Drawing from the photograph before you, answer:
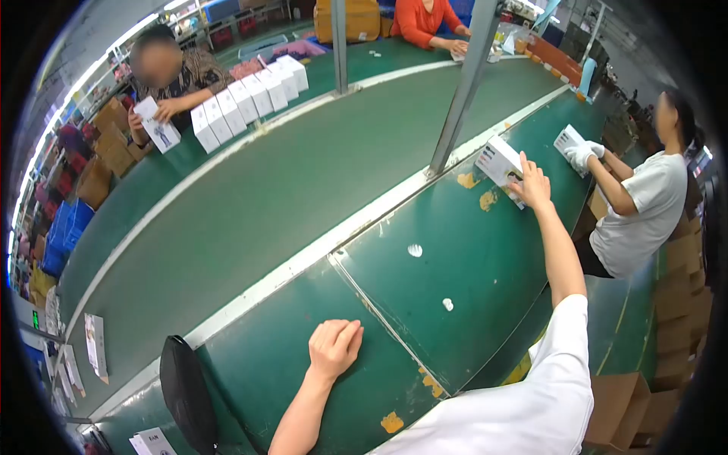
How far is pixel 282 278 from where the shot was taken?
1.543ft

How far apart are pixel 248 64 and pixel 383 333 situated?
2413 millimetres

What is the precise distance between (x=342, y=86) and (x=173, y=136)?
2.301 feet

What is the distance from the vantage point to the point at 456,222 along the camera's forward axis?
528 mm

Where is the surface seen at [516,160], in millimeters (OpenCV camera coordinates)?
(397, -190, 500)

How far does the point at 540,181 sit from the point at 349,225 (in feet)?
1.573

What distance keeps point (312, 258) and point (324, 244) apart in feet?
0.132

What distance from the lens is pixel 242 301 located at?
0.444m

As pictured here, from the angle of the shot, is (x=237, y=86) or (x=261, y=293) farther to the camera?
(x=237, y=86)

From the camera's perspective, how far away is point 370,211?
536 mm

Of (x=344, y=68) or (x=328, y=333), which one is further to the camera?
(x=344, y=68)

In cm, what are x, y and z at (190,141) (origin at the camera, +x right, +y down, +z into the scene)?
(-68.1, -35.7, 67.0)

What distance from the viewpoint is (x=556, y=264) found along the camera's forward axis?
322mm

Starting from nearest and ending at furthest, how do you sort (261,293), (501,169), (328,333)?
(328,333) < (261,293) < (501,169)

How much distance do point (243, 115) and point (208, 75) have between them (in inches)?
14.47

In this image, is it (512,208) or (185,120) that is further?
(185,120)

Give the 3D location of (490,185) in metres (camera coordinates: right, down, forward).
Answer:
(0.348, -0.135, 0.578)

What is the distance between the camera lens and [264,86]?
598 mm

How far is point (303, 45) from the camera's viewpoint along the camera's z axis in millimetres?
1771

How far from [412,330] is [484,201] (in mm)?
374

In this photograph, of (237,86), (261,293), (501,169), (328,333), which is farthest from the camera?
(237,86)

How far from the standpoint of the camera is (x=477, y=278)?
0.475 meters

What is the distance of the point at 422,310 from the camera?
45.1 centimetres
